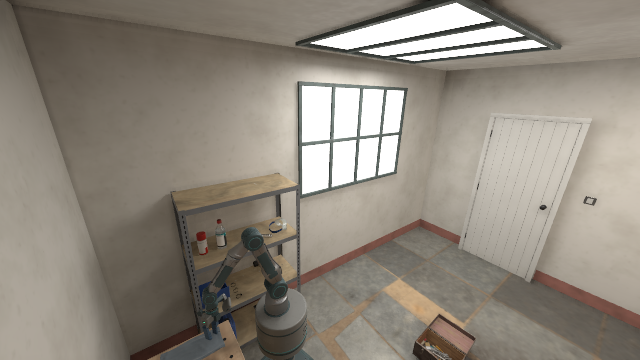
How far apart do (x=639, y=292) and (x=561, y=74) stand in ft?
7.812

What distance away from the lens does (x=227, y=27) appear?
1.514m

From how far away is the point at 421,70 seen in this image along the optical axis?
321.0 centimetres

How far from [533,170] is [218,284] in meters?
3.535

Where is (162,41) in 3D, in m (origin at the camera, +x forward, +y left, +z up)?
(1.562, 1.021, 0.898)

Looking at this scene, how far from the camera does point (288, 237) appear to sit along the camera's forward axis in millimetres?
2114

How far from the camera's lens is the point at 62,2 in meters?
1.146

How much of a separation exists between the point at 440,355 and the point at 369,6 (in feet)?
9.037

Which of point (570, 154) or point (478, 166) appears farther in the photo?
point (478, 166)

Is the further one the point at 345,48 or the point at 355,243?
the point at 355,243

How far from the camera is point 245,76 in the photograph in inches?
75.64

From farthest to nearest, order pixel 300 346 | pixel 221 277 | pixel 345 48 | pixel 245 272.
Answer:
1. pixel 245 272
2. pixel 345 48
3. pixel 300 346
4. pixel 221 277

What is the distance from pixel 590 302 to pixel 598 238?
778 millimetres

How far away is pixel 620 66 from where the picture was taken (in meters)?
2.297

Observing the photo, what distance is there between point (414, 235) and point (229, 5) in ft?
13.135

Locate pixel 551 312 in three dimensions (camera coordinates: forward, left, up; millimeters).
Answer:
(2662, -2558, -1464)

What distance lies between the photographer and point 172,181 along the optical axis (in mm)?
1820

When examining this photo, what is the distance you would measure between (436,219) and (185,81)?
4036mm

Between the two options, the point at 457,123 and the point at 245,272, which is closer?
the point at 245,272

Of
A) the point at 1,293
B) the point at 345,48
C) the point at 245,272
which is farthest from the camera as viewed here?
the point at 245,272

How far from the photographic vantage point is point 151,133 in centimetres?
166.2

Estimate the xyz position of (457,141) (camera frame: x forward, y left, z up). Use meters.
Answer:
(3.608, -2.059, 0.577)

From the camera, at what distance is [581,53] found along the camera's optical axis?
2.086 metres
